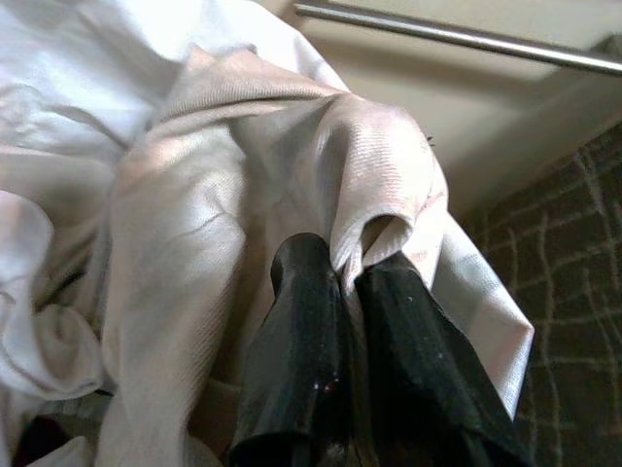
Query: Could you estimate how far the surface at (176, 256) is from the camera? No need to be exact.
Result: approx. 107 mm
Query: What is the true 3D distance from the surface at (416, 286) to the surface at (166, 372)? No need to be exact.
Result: approx. 54 mm
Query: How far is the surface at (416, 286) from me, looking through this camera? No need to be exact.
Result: approx. 68 mm
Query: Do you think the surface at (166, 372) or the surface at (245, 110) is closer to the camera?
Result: the surface at (166, 372)
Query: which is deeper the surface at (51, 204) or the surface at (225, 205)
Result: the surface at (51, 204)
